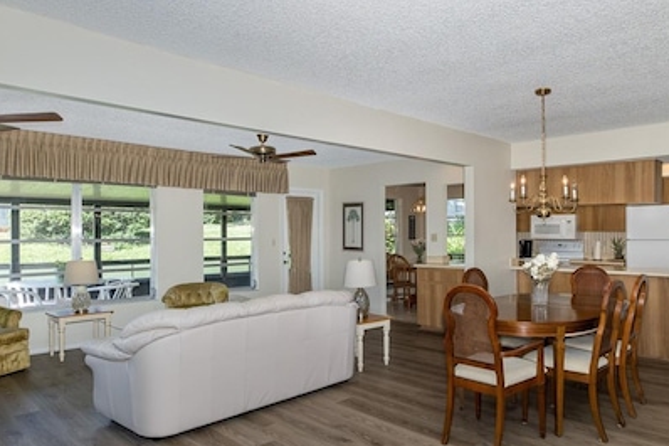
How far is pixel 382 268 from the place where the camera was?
312 inches

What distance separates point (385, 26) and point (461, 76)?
108cm

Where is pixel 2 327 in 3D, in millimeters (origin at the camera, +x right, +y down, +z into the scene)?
(-3416, 1088, 5389)

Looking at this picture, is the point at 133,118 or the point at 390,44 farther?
the point at 133,118

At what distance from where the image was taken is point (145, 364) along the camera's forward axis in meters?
3.27

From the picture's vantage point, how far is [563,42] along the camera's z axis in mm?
3004

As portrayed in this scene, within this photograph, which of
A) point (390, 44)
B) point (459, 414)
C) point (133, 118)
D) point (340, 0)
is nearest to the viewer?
point (340, 0)

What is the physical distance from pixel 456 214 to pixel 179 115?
705 cm

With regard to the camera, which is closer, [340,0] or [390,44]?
[340,0]

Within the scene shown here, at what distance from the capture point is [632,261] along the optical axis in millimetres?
5940

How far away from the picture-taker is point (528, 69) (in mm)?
3509

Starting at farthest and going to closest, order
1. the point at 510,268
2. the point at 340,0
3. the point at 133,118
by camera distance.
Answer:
the point at 510,268 > the point at 133,118 > the point at 340,0

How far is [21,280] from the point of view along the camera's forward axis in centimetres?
638

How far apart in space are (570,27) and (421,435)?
2692mm

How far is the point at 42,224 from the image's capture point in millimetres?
6513

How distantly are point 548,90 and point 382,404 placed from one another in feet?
9.40

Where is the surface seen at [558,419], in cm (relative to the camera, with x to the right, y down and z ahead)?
(149, 131, 316)

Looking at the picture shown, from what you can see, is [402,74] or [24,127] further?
[24,127]

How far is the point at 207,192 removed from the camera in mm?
7601

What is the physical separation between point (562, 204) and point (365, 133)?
181cm

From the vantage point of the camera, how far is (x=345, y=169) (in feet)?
28.7

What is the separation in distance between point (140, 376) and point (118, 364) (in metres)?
0.29

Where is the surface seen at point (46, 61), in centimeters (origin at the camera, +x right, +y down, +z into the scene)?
(-158, -89, 290)
